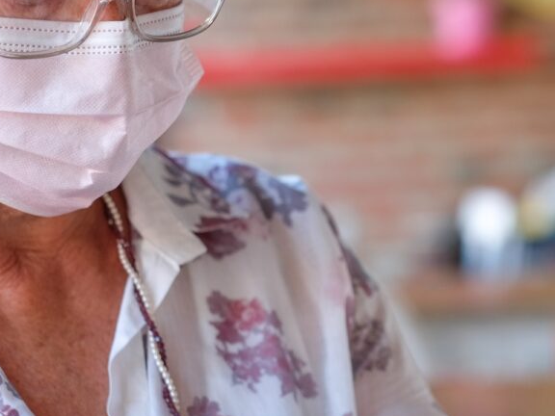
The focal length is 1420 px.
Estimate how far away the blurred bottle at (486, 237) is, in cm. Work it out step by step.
Edges: (490, 186), (490, 278)
Actual size ≈ 31.9 cm
Apparent size = 278 − 186 = 92 px
Distance = focal length × actual size ÷ apparent size = 1420 × 31.9 ÷ 92 = 492.4 cm
